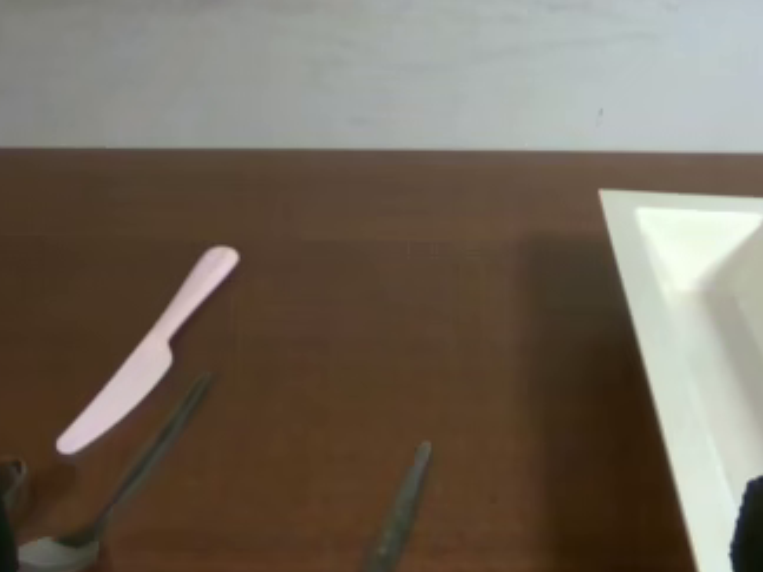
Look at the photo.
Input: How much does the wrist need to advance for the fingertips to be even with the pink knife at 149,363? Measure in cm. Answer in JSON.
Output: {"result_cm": 24.6}
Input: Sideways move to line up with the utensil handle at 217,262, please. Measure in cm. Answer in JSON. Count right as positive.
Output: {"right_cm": -9.8}
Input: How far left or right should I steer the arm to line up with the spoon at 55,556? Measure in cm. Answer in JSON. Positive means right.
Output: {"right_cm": -11.9}
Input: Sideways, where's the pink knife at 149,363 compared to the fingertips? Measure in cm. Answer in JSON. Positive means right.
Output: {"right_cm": -11.5}
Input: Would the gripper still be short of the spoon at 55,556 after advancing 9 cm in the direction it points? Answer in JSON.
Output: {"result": true}
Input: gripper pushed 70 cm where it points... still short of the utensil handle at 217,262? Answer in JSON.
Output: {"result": false}
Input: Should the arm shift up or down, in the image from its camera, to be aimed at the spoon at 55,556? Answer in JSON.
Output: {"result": "down"}
